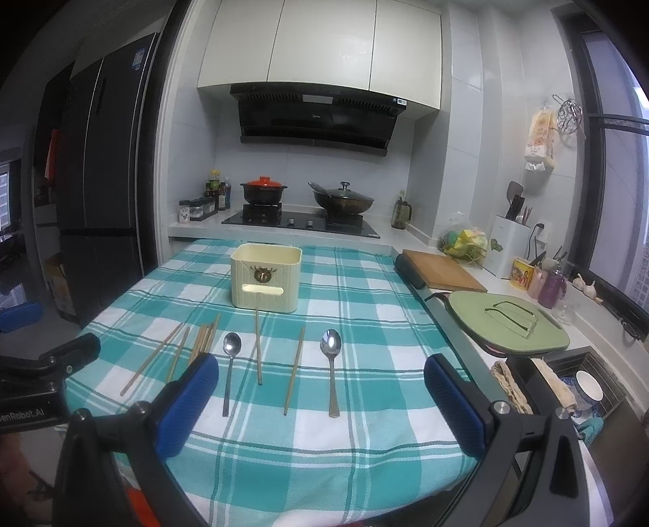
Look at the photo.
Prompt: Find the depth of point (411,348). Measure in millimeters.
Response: Looks like 496 millimeters.

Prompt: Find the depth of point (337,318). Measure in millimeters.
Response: Looks like 583 millimeters.

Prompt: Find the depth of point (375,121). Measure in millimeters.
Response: Looks like 1133 millimeters.

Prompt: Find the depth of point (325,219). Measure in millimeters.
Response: Looks like 1339 millimeters.

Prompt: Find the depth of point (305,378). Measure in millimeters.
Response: Looks like 397 millimeters.

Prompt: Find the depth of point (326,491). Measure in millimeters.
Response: Looks like 213 millimeters.

